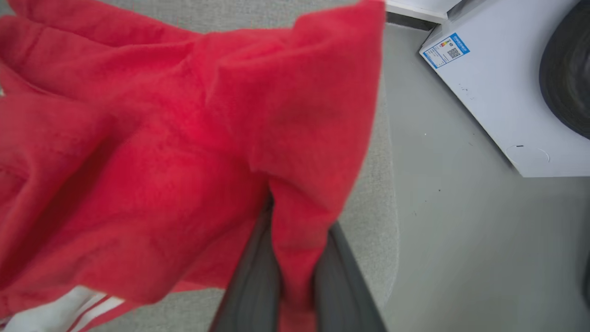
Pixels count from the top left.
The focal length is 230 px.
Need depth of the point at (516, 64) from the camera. 19 inches.
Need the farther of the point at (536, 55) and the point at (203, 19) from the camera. The point at (536, 55).
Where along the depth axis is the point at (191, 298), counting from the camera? 6 inches.
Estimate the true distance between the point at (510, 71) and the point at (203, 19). 27 inches.
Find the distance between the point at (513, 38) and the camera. 18 inches.
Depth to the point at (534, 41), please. 17 inches.
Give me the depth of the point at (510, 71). 20 inches.
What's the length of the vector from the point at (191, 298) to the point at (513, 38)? 29 inches.
